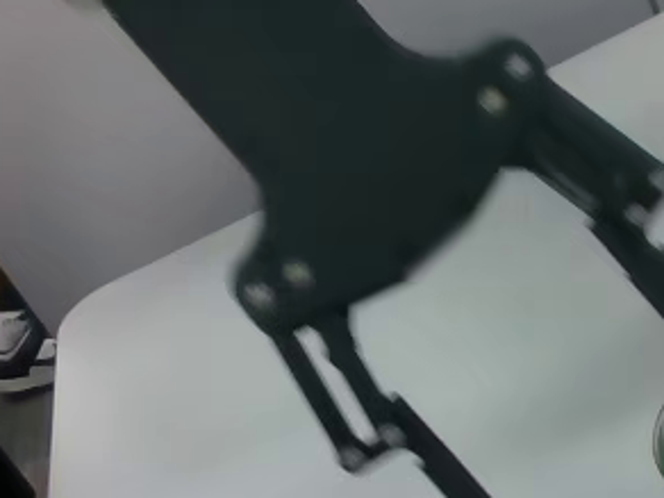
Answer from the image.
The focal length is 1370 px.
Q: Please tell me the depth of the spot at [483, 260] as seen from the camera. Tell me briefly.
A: Maybe 0.592 metres.
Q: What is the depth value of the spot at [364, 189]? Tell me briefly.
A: Roughly 0.316 metres.
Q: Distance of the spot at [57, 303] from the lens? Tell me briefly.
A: 0.804 metres or so.
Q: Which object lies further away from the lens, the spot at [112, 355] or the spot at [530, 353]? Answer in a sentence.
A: The spot at [112, 355], it's more distant.
